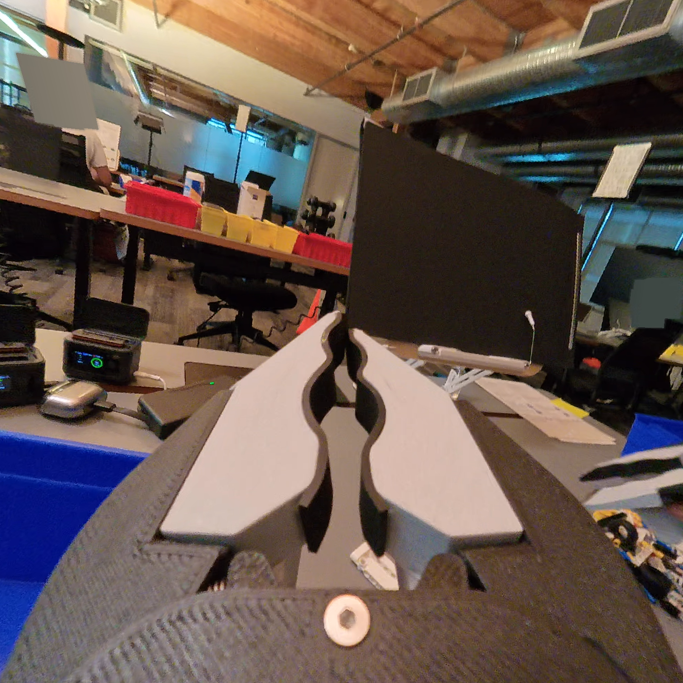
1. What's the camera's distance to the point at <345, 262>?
77.5 in.
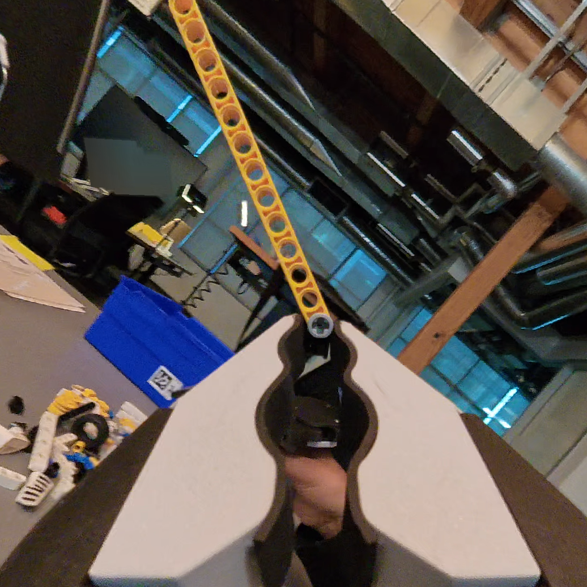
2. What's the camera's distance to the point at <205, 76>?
5.3 in.
